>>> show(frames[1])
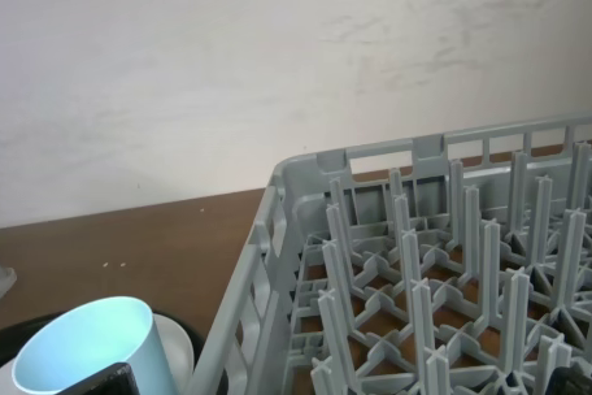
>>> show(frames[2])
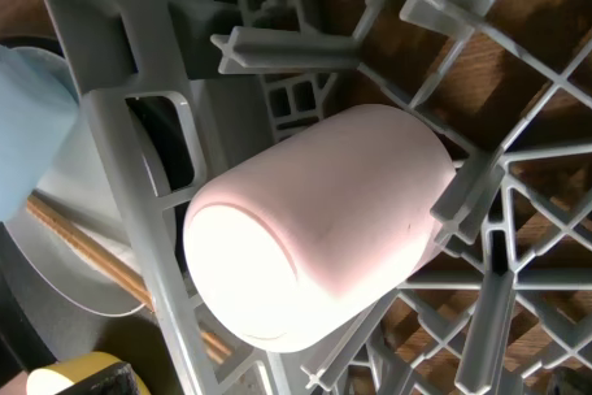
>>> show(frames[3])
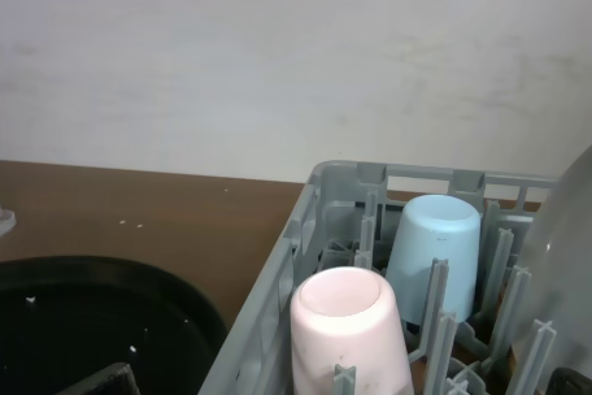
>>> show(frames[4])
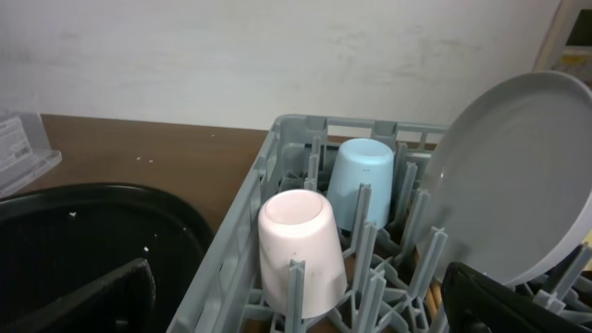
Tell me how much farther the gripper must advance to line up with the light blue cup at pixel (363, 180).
20.5 centimetres

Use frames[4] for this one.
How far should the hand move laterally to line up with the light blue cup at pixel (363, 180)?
right 7.1 centimetres

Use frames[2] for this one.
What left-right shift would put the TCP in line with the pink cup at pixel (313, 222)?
left 0.6 centimetres

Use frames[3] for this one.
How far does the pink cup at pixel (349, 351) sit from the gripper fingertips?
12.2 centimetres

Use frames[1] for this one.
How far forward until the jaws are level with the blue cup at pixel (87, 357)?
14.6 centimetres

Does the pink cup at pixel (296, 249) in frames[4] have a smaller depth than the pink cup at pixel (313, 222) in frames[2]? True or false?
false

